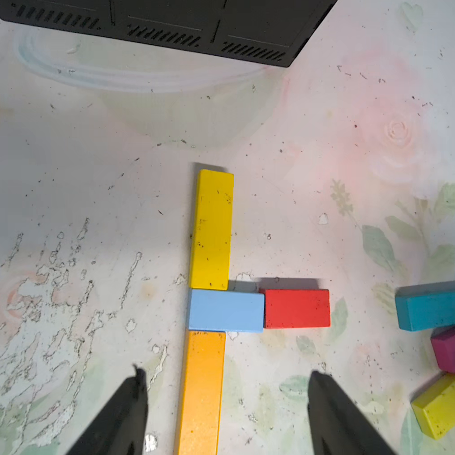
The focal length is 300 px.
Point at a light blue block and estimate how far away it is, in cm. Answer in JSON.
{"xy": [220, 310], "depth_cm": 23.2}
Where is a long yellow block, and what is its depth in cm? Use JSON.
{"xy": [444, 404], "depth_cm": 27.8}
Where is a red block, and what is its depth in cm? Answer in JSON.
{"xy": [295, 308], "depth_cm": 24.9}
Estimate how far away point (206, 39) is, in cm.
26.4
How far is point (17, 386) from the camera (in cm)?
20.2
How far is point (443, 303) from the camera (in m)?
0.294
